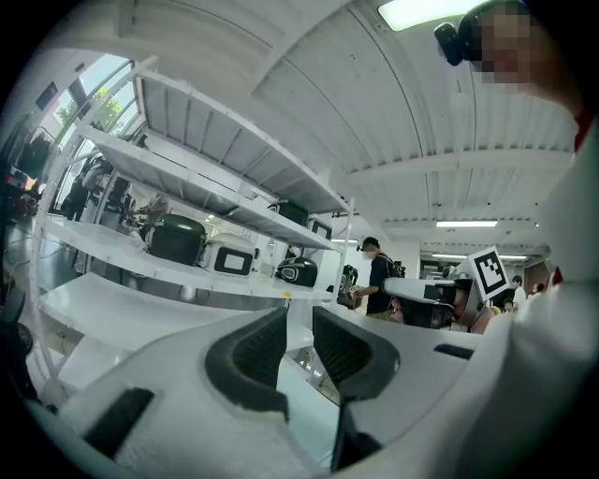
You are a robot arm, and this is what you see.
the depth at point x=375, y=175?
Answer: 194 cm
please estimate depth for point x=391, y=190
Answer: 233 cm
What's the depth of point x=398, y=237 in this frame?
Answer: 424 cm
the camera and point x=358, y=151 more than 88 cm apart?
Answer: yes
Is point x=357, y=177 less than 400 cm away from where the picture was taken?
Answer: yes
